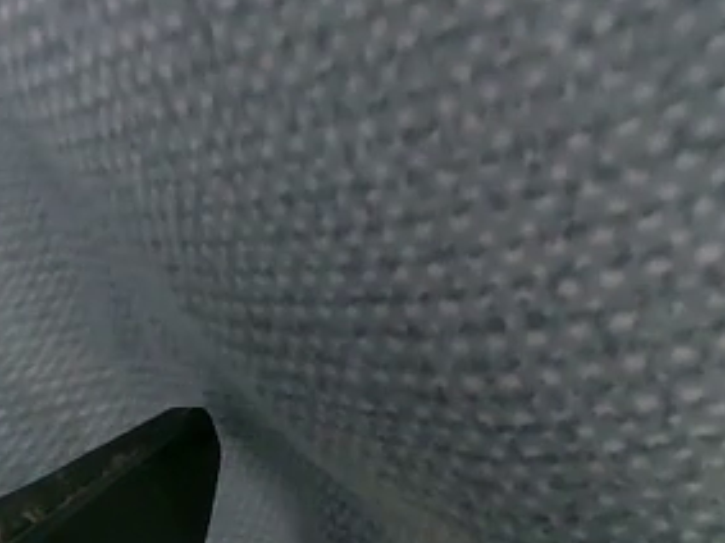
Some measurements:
**How far from the camera would you say the pillowcase seen at (557,149) is?
(A) 7.7 centimeters
(B) 2.3 centimeters
(C) 4.2 centimeters
(D) 14.2 centimeters**
A

**What's the distance to the point at (447,101) from the camera position?
(A) 8.1 centimeters
(B) 15.3 centimeters**
A

**Along the viewing direction, how far away is the point at (523,111)?
(A) 7.8 centimeters
(B) 5.1 centimeters**
A

**Has the point at (552,300) got more than 3.5 centimeters of space between it and the camera?
(A) Yes
(B) No**
A

**Tell me if the point at (677,60) is beyond 3.1 centimeters from the camera.
(A) Yes
(B) No**
A

